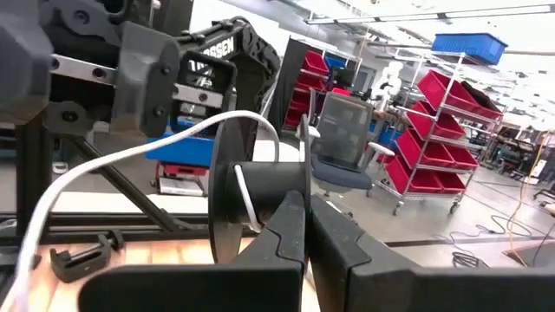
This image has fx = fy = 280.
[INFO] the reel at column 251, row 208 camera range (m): 0.12
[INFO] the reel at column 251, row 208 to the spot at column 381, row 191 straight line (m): 3.83
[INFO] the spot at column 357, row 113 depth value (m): 2.76
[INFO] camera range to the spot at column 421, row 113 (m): 2.91
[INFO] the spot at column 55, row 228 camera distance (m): 0.50
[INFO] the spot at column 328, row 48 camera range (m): 5.19
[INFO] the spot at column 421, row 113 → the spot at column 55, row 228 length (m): 3.12
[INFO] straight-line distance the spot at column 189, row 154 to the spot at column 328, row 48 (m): 4.09
